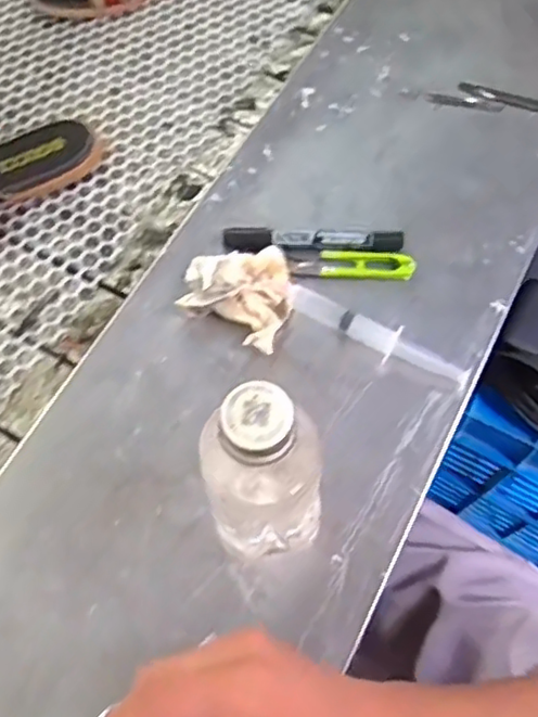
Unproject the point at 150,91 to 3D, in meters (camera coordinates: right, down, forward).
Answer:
(-0.108, -0.244, 0.608)

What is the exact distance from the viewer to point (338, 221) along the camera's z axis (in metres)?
0.504

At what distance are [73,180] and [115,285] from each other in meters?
0.108

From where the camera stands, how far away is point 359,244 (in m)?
0.491

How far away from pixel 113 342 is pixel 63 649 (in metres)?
0.190

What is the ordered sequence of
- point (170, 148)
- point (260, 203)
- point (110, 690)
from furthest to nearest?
point (170, 148) → point (260, 203) → point (110, 690)

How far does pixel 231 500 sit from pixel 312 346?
0.612ft

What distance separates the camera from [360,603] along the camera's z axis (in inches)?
15.55

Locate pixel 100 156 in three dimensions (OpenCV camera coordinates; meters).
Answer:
(-0.144, -0.172, 0.569)

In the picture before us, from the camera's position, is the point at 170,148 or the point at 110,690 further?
the point at 170,148

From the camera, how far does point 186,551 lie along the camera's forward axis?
0.421m

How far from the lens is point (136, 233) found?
21.27 inches

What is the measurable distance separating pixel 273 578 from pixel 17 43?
542 mm

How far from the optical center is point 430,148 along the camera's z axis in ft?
1.771

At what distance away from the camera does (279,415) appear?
0.265 meters

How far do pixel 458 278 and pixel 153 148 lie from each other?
0.928 ft

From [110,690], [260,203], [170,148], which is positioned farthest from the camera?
[170,148]

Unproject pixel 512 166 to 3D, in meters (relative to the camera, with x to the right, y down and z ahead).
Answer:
(0.193, -0.152, 0.522)

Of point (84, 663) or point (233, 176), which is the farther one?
point (233, 176)

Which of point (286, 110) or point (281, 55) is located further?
point (281, 55)

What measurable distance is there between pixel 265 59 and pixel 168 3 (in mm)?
124

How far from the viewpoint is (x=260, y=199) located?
0.516 metres

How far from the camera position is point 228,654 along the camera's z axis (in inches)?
12.51
